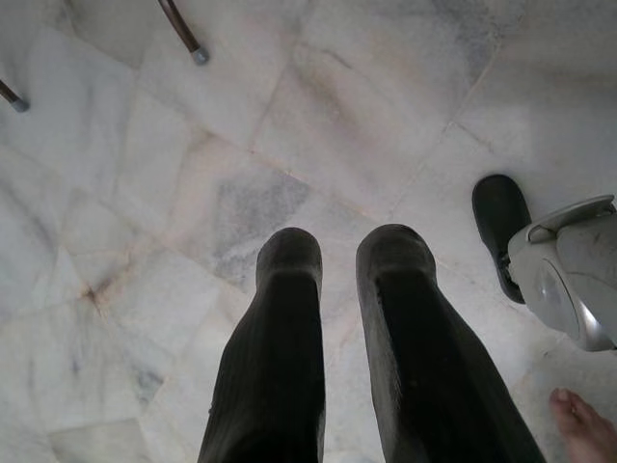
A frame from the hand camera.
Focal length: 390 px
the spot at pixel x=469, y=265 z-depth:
56 cm
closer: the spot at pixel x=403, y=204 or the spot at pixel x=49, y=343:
The spot at pixel x=403, y=204
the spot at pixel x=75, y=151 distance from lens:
72 cm
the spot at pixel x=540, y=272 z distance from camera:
30 cm
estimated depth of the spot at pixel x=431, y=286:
7 cm
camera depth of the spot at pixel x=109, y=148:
70 cm
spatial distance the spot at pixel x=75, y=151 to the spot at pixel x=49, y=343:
43 cm
